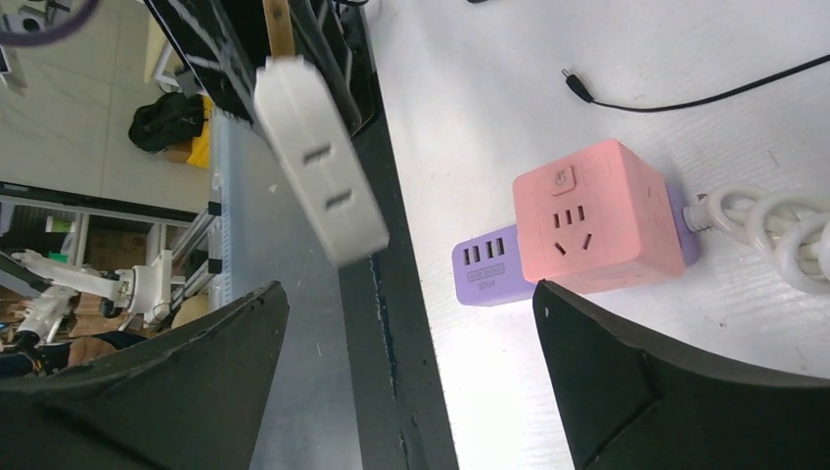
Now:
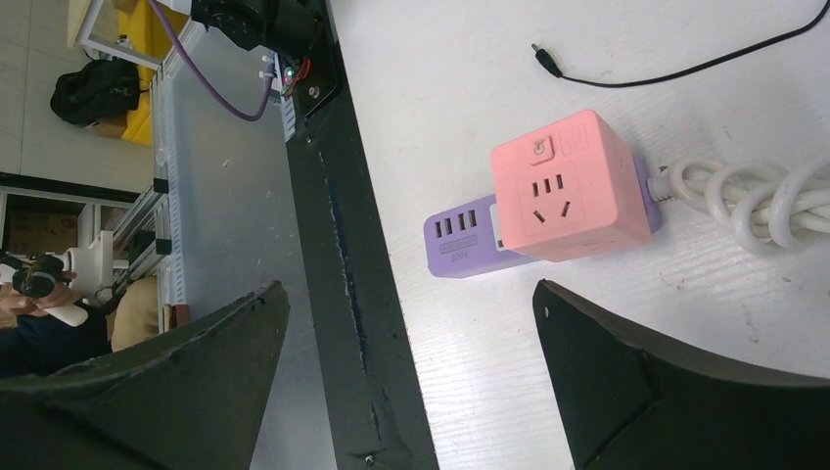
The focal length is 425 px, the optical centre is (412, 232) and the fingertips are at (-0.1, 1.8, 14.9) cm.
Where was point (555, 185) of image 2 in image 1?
[576, 217]
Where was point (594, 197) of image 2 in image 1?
[617, 229]
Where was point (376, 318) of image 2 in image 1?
[407, 344]
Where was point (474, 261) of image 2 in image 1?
[501, 290]
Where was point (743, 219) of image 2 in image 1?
[789, 254]
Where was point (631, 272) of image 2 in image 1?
[668, 307]
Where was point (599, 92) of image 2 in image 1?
[632, 117]
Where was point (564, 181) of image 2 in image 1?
[586, 212]
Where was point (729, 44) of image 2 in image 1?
[774, 64]
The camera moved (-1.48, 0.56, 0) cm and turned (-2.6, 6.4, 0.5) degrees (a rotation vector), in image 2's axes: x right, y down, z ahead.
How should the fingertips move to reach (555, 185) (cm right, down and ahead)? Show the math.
In image 1: (576, 217)
Lens distortion: small
With the camera's turn undone = (576, 217) rotated by (2.6, -6.4, -0.5) degrees = (524, 197)
Parallax in x = 524 − 555 = -31 px
Pixels from centre = 524 − 412 = 112 px
Depth = (focal length × move right − pixels from centre × move ahead) / parallax = (425 × (-1.48) − 112 × 0) / (-31) = (-629 − 0) / (-31) = -629 / (-31) = 20.3 cm
Right of the camera = (x − centre x) × depth / focal length = (555 − 412) × 20.3 / 425 = 6.8 cm
Down from the camera = (y − centre y) × depth / focal length = (185 − 232) × 20.3 / 425 = -2.2 cm
From the fingertips = (right, down, depth) − fingertips = (6.8, -2.2, 20.3) − (-0.1, 1.8, 14.9) = (6.9, -4.0, 5.4) cm
Is that point where the fingertips would close? no
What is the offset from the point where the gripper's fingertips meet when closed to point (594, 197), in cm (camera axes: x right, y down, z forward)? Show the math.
In image 1: (617, 229)
Lens distortion: small
With the camera's turn undone = (617, 229) rotated by (2.6, -6.4, -0.5) degrees = (561, 209)
Parallax in x = 561 − 594 = -33 px
Pixels from centre = 561 − 412 = 149 px
Depth = (focal length × move right − pixels from centre × move ahead) / parallax = (425 × (-1.48) − 149 × 0) / (-33) = (-629 − 0) / (-33) = -629 / (-33) = 19.1 cm
Right of the camera = (x − centre x) × depth / focal length = (594 − 412) × 19.1 / 425 = 8.2 cm
Down from the camera = (y − centre y) × depth / focal length = (197 − 232) × 19.1 / 425 = -1.6 cm
From the fingertips = (right, down, depth) − fingertips = (8.2, -1.6, 19.1) − (-0.1, 1.8, 14.9) = (8.3, -3.4, 4.2) cm
Is that point where the fingertips would close? no
